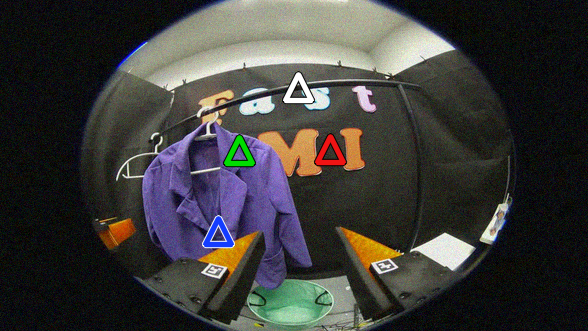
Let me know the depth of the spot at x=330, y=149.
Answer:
0.899 m
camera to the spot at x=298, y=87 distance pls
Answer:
0.294 m
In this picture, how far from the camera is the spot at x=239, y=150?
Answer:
0.399 m
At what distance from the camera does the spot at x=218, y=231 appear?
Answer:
0.363 m
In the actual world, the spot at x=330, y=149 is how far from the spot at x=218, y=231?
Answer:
0.788 m
